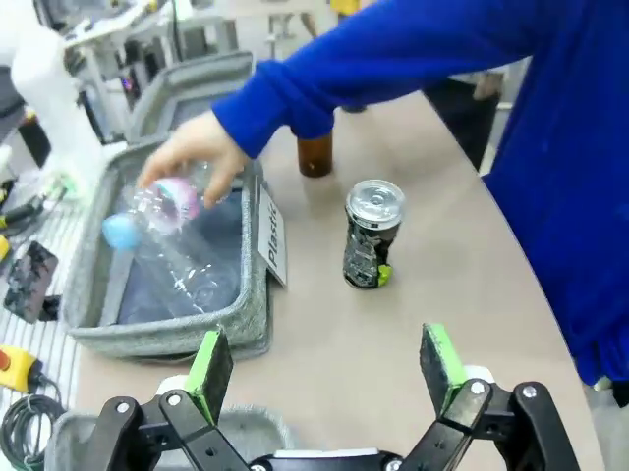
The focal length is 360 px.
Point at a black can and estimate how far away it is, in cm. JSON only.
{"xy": [374, 205], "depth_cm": 32.0}
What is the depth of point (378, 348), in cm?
36.6
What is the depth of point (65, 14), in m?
2.899
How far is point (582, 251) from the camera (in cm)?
37.9
